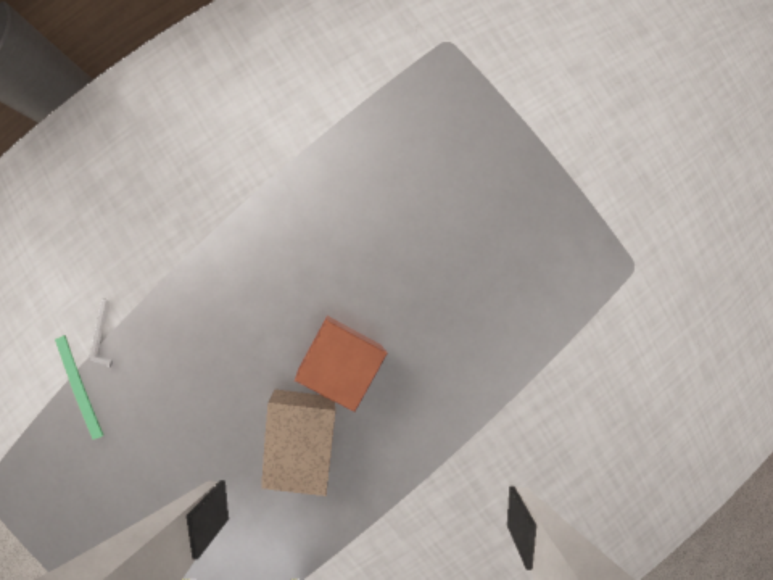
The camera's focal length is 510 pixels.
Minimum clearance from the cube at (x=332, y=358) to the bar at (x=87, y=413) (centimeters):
18.8
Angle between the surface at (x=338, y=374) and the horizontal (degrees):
0
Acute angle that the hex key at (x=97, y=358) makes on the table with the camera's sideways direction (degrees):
73
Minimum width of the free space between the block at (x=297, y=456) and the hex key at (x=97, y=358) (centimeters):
14.3
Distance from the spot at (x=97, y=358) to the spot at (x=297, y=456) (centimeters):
19.1
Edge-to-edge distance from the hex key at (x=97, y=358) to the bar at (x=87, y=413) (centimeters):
1.6
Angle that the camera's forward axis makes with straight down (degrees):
7
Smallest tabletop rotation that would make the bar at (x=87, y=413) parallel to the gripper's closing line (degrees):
70
